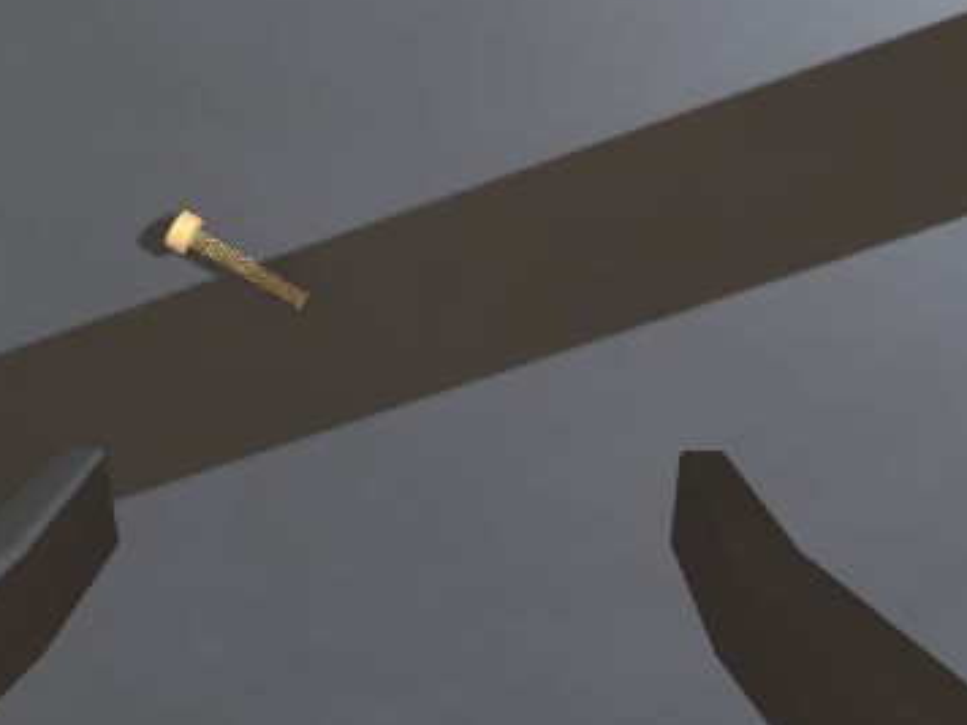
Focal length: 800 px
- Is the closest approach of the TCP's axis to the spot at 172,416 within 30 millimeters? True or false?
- False
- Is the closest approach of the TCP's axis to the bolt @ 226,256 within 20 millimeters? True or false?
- False
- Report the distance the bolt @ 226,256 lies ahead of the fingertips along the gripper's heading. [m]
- The bolt @ 226,256 is 0.084 meters ahead.
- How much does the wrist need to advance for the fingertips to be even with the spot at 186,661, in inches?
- 3.8 inches more.
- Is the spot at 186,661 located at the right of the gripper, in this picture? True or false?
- False
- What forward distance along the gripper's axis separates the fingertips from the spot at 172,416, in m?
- The spot at 172,416: 0.093 meters.
